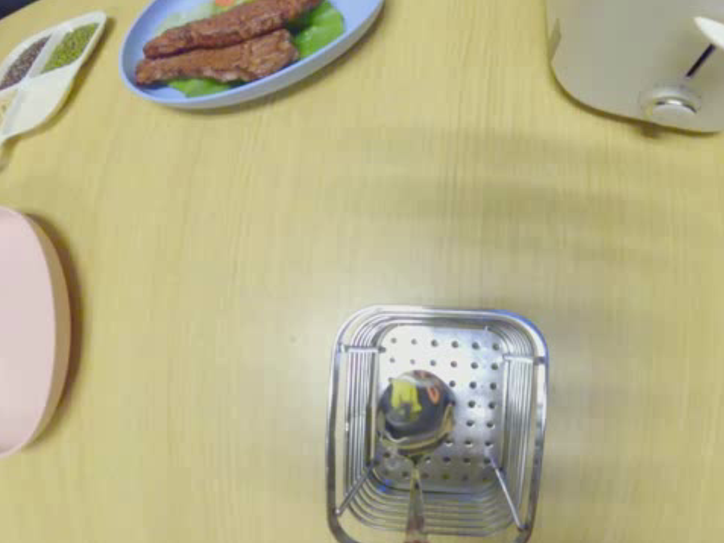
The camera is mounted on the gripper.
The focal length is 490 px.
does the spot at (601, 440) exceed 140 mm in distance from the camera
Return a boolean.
True
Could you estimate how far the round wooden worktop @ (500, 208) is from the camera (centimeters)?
27.9 cm, roughly.
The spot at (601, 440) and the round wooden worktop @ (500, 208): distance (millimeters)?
Looks like 168 mm.
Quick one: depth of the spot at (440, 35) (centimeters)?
The depth is 30.9 cm.
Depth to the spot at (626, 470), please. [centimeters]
The depth is 23.5 cm.
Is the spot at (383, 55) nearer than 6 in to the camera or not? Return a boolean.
False
